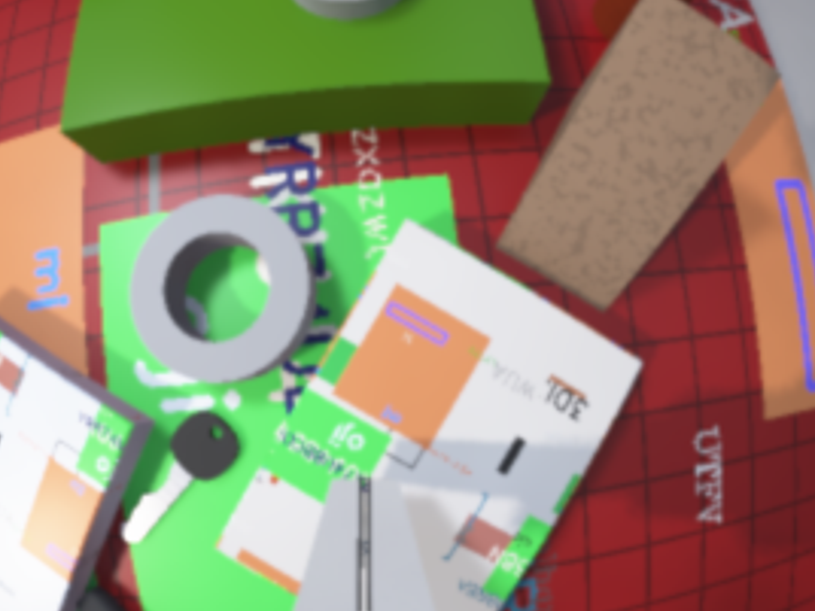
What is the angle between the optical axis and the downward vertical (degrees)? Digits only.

8

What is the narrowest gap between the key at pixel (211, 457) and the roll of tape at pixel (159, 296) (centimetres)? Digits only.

1.0

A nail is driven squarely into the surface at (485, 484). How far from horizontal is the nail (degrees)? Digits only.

90

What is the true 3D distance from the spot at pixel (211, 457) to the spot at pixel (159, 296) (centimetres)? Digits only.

5.2

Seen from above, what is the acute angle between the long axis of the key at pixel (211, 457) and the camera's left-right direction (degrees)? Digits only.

48

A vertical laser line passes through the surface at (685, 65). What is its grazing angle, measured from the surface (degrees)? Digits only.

43

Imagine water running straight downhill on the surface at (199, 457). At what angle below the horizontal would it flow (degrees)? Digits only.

1

